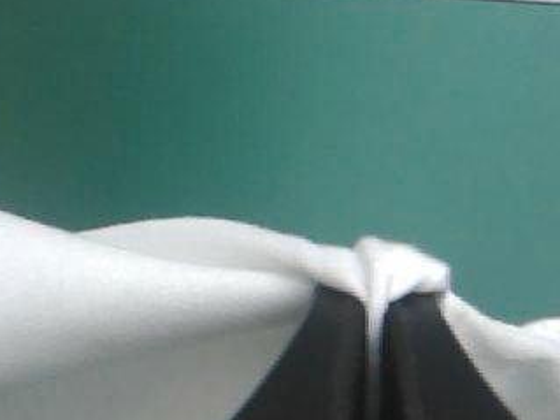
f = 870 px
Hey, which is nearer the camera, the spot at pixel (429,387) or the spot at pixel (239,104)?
spot at pixel (429,387)
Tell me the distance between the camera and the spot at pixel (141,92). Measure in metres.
0.564
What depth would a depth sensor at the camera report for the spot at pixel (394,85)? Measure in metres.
0.545
